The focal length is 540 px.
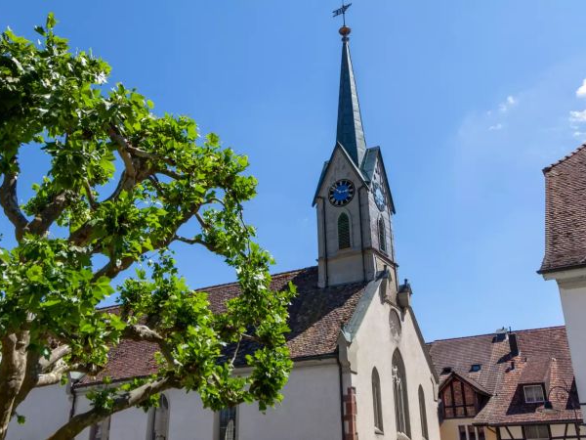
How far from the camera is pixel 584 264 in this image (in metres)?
13.3

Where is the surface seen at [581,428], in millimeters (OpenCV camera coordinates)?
(14395, 10420, 27294)

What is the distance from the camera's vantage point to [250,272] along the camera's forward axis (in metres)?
12.5

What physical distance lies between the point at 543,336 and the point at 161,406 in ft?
89.7

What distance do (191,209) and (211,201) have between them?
0.50 meters

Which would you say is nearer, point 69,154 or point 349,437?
point 69,154

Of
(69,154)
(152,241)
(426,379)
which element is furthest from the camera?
(426,379)

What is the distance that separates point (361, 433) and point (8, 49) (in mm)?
17528

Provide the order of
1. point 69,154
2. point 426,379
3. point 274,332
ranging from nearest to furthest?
point 69,154, point 274,332, point 426,379

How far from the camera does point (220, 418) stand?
72.1 ft

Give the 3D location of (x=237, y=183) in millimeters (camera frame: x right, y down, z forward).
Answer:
(-1252, -825, 12084)

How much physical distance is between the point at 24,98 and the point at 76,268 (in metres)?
2.49

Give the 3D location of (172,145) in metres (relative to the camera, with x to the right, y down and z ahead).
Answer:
(-2.47, -1.52, 10.90)

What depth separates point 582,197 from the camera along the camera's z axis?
16168 millimetres

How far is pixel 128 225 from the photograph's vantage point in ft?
29.0

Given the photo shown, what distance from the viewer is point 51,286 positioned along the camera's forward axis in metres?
6.13

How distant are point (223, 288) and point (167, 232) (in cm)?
1842

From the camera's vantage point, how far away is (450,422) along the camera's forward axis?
36097 mm

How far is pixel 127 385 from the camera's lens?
1212 centimetres

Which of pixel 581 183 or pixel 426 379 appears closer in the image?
pixel 581 183

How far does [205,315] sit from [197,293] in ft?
2.64

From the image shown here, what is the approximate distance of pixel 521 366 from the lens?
35.9m

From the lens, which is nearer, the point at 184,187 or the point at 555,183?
the point at 184,187
